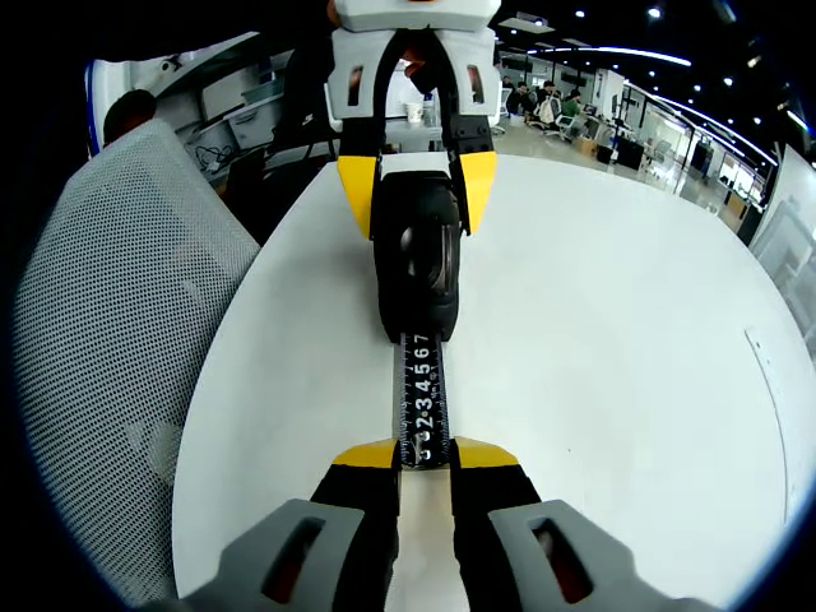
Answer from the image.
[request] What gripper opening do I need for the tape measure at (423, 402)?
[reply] Somewhere near 2.1 cm.
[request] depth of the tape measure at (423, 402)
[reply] Approximately 12.4 cm.
